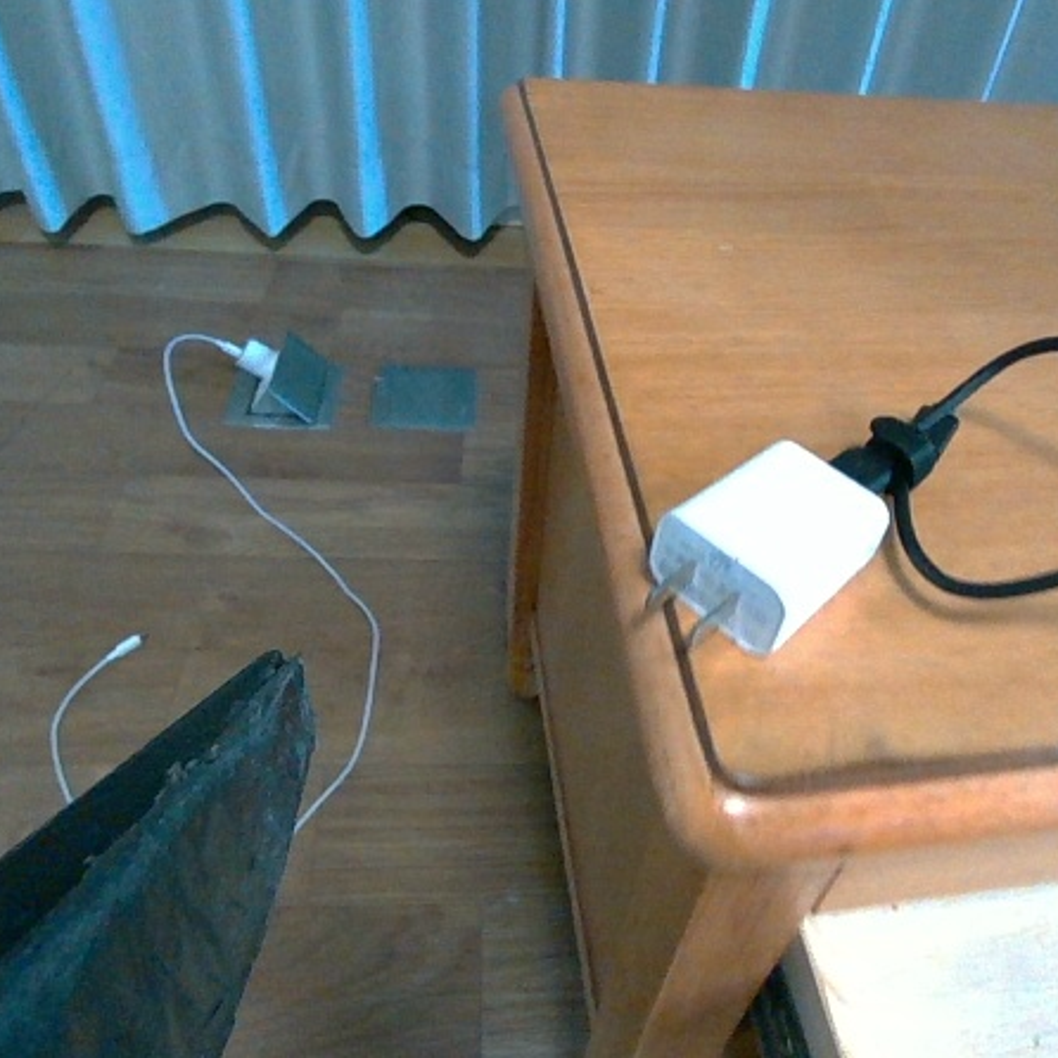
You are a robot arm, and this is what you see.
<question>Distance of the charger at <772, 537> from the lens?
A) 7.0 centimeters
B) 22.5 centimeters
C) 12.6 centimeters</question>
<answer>B</answer>
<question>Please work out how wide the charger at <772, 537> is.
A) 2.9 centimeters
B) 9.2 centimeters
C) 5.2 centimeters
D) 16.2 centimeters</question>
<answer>C</answer>
